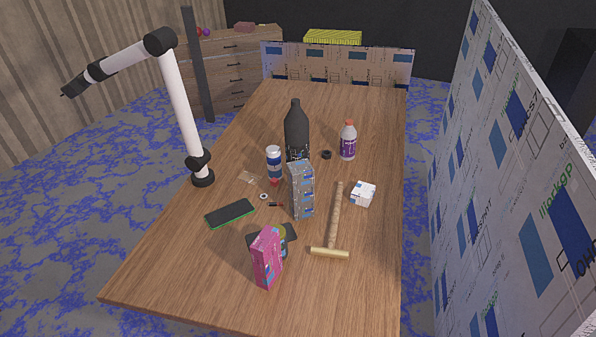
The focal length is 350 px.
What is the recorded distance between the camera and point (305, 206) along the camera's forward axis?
111.1 cm

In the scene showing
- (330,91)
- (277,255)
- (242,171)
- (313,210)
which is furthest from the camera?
(330,91)

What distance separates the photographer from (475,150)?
1201 mm

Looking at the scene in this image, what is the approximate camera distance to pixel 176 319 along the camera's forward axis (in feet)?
2.975

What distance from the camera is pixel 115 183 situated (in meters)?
2.276

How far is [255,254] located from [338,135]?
2.679 feet

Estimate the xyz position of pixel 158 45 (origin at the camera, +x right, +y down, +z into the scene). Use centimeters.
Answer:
(-38.9, -34.2, 96.8)

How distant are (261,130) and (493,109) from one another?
0.927m

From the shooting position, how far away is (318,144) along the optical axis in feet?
4.869

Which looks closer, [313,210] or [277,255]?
[277,255]

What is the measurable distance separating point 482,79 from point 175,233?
3.862ft

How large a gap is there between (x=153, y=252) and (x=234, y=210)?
27.7 cm

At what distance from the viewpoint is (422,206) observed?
79.53 inches

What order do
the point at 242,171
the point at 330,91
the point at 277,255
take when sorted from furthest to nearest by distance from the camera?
the point at 330,91 → the point at 242,171 → the point at 277,255

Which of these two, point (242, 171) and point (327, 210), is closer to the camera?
point (327, 210)

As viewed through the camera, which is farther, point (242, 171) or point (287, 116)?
point (242, 171)

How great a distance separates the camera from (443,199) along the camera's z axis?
1.611 metres

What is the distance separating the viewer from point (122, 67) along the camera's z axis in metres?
1.120

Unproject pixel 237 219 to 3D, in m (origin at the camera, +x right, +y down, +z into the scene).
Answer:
(-0.199, 0.169, 1.153)

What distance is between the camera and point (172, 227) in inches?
44.67

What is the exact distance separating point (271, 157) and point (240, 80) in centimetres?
168.0

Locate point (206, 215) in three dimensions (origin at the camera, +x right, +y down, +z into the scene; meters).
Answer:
(-0.306, 0.159, 1.161)

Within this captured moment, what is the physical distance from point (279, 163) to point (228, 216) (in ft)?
0.858
